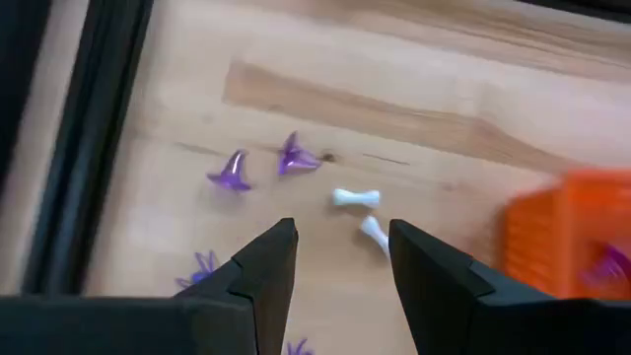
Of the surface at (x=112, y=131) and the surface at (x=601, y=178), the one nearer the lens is the surface at (x=601, y=178).
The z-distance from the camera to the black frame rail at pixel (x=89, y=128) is 16 cm.
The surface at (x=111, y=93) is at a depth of 16 cm.
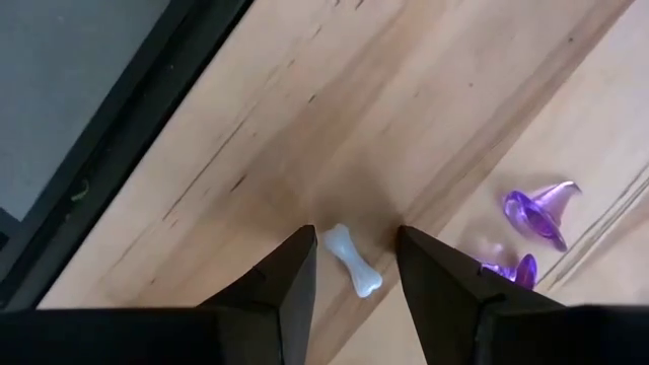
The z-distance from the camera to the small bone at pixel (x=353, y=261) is 11 cm.
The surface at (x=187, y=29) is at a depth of 10 cm.
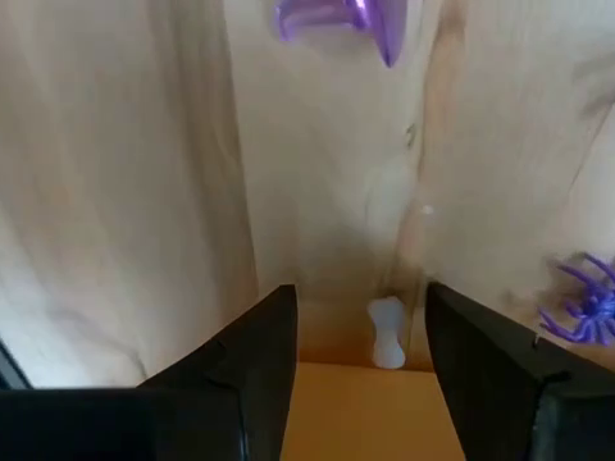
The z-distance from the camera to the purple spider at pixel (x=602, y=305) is 10 cm.
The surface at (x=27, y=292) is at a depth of 13 cm.
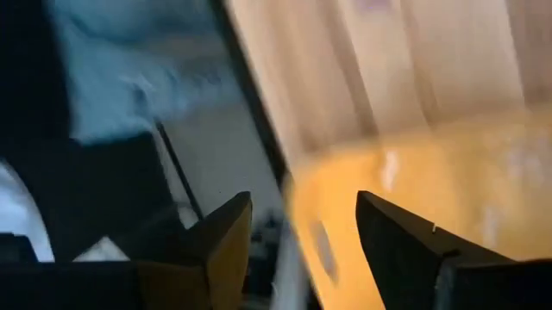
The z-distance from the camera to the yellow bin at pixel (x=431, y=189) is 20 cm.
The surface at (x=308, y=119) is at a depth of 24 cm.
